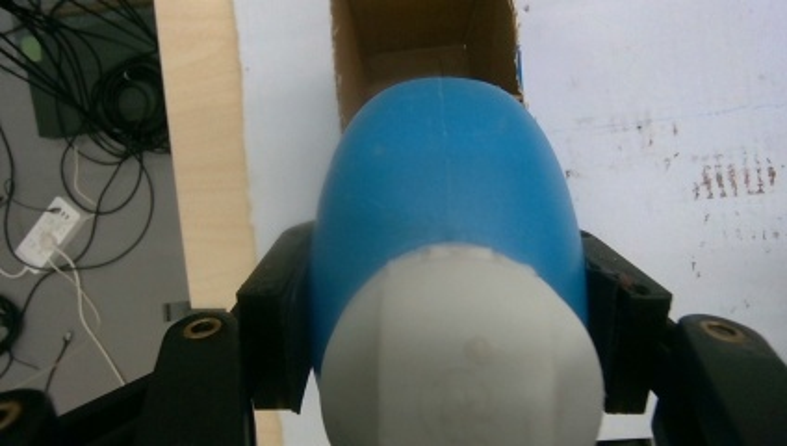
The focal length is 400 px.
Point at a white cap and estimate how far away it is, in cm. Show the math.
Position in the image: (461, 365)
Edge pixels: (327, 345), (593, 345)
Size in the image = 593 - 327 = 266 px
True size: about 3.7 cm
Distance = focal length * true size / size in the image = 400 * 3.7 / 266 = 5.6 cm
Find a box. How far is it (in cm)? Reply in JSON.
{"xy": [403, 39], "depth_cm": 34.9}
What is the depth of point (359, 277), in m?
0.067
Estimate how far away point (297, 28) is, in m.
0.390
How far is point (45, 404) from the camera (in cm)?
5.5
